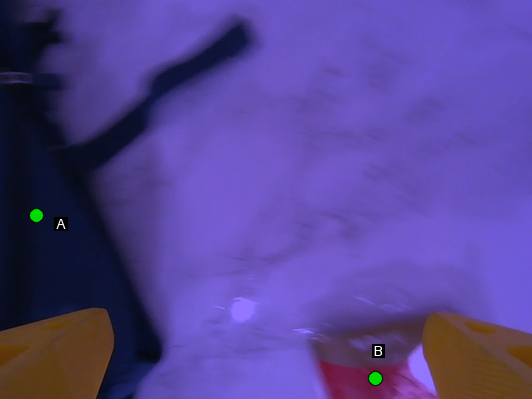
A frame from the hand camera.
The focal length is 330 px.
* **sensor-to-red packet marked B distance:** 0.170 meters
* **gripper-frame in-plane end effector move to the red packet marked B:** 0.056 meters to the right and 0.083 meters down
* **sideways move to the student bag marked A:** 0.146 meters to the left
